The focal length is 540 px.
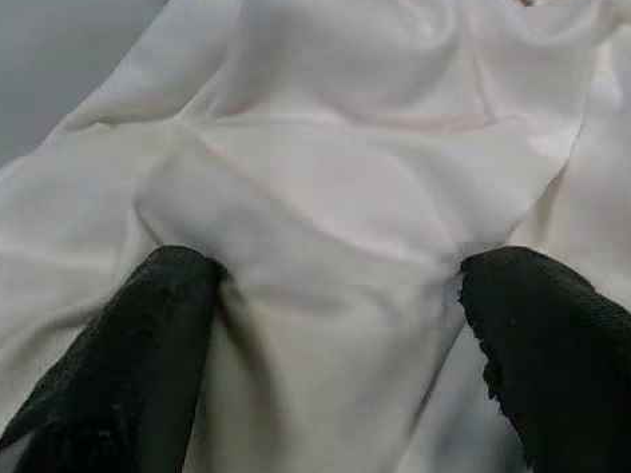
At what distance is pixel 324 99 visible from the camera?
111 mm

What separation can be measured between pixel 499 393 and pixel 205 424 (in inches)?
1.96

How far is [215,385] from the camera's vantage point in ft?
0.30

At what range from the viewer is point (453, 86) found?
115mm

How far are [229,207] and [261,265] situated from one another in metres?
0.01

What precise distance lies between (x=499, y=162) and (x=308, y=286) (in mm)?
50

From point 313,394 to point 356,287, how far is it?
0.065 ft

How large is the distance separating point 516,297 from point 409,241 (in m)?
0.02

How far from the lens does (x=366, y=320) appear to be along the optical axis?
0.312 feet

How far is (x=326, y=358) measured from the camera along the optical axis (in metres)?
0.09

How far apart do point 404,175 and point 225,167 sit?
0.04 metres

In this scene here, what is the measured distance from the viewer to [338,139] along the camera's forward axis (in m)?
0.11

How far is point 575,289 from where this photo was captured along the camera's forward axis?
0.08m

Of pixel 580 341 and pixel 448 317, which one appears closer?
pixel 580 341

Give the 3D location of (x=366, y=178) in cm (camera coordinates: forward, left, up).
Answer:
(10.7, -1.0, 1.2)

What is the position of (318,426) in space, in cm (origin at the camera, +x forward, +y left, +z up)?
(9.7, -0.1, -3.4)

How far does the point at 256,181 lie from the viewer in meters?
0.10

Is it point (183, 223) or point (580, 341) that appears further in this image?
point (183, 223)

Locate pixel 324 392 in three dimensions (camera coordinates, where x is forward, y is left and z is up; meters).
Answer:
(0.090, -0.001, -0.026)

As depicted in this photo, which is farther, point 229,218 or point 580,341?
point 229,218

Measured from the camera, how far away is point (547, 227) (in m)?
0.11
